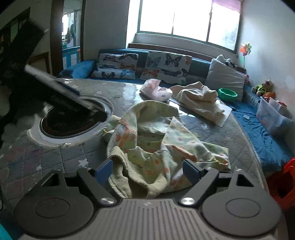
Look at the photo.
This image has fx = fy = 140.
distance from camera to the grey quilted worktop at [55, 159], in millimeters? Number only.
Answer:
262
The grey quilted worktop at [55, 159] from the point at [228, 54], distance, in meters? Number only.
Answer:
3.026
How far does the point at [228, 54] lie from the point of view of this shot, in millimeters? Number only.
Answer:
2111
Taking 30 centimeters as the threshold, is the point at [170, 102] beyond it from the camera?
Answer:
Yes.
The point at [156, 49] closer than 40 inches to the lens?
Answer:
No.
